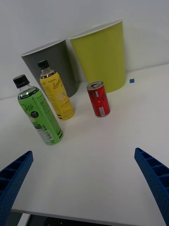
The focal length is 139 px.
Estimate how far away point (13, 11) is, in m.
0.599
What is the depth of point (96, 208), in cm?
24.1
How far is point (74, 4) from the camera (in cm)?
54.6
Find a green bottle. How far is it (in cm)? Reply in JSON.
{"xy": [39, 114], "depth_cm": 35.0}
